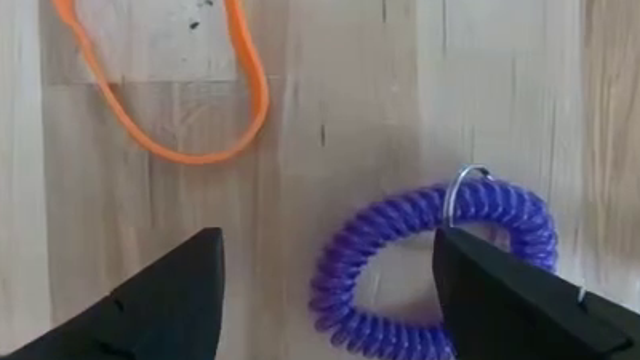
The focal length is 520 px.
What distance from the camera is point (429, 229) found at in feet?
0.41

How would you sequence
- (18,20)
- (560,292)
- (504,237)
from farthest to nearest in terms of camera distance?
(504,237), (18,20), (560,292)

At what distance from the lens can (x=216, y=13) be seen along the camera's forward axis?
0.383 ft

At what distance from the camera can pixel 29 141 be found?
0.365ft

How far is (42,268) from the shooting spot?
114 mm

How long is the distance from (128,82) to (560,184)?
0.358 feet

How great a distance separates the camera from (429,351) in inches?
4.99

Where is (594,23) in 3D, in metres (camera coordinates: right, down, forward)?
(0.070, -0.040, 0.134)

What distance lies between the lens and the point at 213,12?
116 millimetres

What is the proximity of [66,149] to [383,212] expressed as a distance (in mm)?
74

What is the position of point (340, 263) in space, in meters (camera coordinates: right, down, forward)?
(0.004, 0.019, 0.122)

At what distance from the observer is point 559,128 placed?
5.28 inches

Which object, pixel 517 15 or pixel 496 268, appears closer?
pixel 496 268

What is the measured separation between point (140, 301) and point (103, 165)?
54 millimetres

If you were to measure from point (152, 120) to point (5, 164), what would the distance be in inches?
1.32

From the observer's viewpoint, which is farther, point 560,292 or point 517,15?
point 517,15

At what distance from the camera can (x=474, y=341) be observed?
0.296ft
